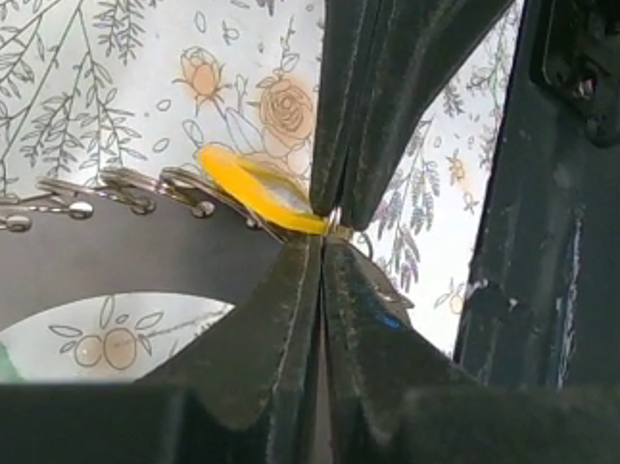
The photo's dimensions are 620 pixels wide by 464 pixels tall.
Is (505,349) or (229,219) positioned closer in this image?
(229,219)

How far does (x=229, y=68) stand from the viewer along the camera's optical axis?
0.29m

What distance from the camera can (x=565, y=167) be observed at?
1.344 feet

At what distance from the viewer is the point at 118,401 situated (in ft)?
0.11

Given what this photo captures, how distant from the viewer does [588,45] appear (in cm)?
43.6

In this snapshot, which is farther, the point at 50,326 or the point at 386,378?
the point at 50,326

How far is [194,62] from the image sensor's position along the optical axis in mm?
281

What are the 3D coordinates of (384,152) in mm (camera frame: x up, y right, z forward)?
(15, 14, 137)

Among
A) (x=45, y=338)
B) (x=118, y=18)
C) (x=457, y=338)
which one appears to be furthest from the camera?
(x=457, y=338)

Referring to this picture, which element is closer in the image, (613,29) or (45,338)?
(45,338)

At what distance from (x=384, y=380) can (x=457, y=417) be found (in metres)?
0.05

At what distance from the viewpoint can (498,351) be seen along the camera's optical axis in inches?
13.70

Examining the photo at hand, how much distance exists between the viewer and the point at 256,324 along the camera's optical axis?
0.10m

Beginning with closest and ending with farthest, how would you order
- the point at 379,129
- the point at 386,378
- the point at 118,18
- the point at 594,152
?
the point at 386,378, the point at 379,129, the point at 118,18, the point at 594,152

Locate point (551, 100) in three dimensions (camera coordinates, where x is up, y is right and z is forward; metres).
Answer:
(0.074, 0.136, 0.416)

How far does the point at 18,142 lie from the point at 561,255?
0.897 ft

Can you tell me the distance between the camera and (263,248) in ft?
0.50

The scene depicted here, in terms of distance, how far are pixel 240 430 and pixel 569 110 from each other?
41.6cm

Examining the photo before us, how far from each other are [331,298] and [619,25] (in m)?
0.41

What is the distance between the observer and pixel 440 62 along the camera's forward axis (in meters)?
0.15

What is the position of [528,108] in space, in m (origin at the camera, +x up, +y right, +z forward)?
(0.067, 0.119, 0.403)

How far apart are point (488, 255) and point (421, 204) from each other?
0.153 feet

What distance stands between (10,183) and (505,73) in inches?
10.33
